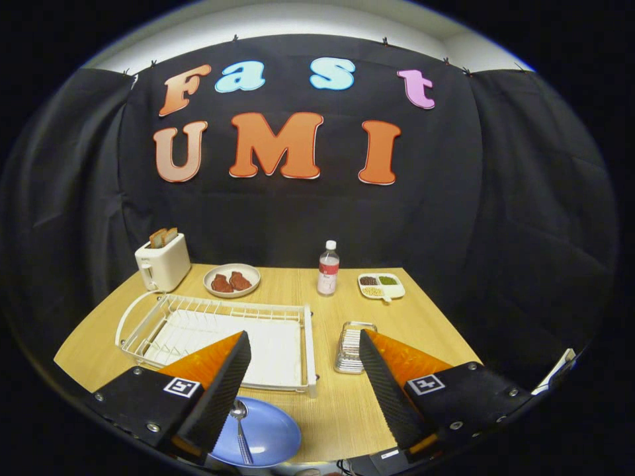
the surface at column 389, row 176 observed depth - 77.7 centimeters
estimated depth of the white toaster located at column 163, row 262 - 51.9 centimeters
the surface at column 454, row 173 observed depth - 75.3 centimeters
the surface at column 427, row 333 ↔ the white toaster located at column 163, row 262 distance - 76.9 centimeters
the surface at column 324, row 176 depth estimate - 76.9 centimeters
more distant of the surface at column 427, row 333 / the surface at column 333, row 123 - the surface at column 333, row 123
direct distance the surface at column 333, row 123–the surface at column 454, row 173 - 55.3 centimeters
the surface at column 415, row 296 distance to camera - 62.7 centimeters
